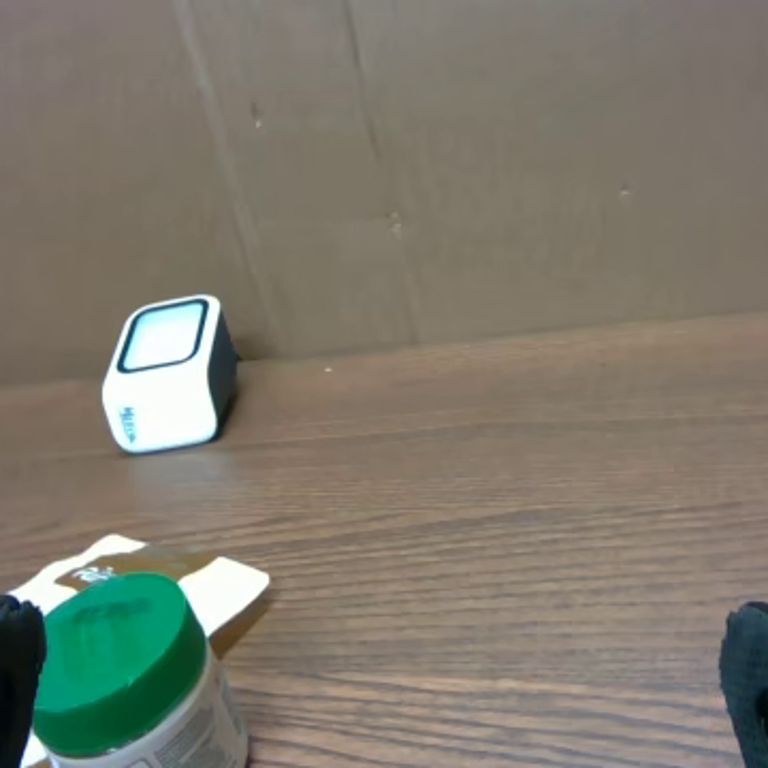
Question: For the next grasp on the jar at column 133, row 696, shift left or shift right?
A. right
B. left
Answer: B. left

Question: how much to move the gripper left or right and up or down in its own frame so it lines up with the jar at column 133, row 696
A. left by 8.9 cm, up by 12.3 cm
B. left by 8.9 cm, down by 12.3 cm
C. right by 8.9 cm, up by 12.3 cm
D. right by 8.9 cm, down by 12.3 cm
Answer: B. left by 8.9 cm, down by 12.3 cm

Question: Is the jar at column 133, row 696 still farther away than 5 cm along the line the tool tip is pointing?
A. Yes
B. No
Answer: A. Yes

